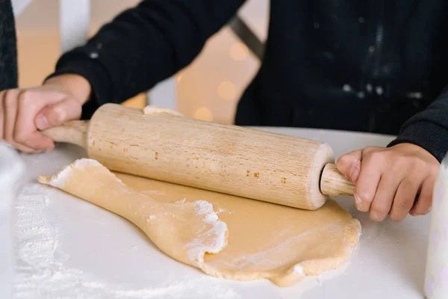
Input: How far from the camera would you say the rolled out dough is in centimetres? Leave out the unit.
Output: 66.8
Input: What distance separates the rolled out dough at [225, 235] from the point at [190, 253] in centimetres? Leave out the unit.
Output: 3.9
Input: closer one? the wooden rolling pin / the point at [190, 253]
Output: point at [190, 253]
Input: If I'm looking through this camera, how far away is the point at [222, 170] in centimetres? Leave out the unit.
Output: 73.8
Input: What's the depth of the point at [272, 228] in this frame in centimetres? Leave out the unit.
Output: 69.4
Input: What distance separates the point at [43, 236] from the camera in centimetres? Leave out the unit.
Output: 67.9
